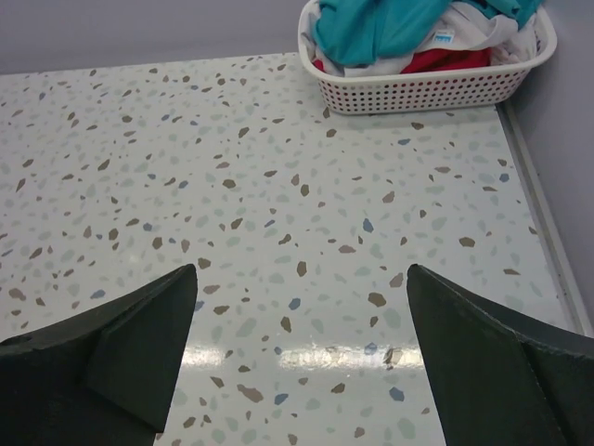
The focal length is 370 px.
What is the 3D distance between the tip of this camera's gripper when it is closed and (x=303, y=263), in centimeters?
31.1

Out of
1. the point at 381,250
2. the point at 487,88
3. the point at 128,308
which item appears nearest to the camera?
the point at 128,308

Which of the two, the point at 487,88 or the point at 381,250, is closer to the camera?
the point at 381,250

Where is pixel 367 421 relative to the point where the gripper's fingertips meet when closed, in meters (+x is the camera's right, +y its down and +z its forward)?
(0.064, 0.176, 0.215)

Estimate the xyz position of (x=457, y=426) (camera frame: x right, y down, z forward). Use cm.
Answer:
(4.3, 5.6, 10.1)

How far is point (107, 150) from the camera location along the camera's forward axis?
59.5 centimetres

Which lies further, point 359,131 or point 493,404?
point 359,131

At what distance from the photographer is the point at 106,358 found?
0.081 metres

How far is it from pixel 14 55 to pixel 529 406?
3.246ft

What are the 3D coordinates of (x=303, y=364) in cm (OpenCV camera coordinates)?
(-0.2, 14.8, 39.9)

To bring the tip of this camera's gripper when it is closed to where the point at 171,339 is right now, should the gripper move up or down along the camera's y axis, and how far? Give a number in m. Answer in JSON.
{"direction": "down", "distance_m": 0.019}

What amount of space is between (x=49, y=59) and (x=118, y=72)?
0.550ft

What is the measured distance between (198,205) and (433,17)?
1.301 feet

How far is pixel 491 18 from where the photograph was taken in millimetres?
477

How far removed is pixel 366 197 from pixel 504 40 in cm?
26.6

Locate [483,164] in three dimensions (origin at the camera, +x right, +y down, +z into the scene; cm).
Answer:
(24.9, -8.9, 50.6)

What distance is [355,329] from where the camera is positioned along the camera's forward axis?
41.2 cm

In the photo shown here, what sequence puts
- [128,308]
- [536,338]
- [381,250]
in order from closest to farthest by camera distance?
[536,338] → [128,308] → [381,250]

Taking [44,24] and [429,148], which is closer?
[429,148]

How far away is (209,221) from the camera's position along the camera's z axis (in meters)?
0.505

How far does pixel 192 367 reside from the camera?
409 mm

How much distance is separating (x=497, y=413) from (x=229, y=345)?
37.3 cm

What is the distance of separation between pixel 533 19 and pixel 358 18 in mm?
258

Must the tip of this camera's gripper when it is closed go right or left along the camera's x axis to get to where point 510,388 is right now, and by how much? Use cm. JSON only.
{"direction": "right", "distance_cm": 4.4}

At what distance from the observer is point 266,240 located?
18.93 inches

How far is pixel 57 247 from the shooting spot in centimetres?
50.8

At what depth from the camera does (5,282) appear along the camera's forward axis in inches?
19.25
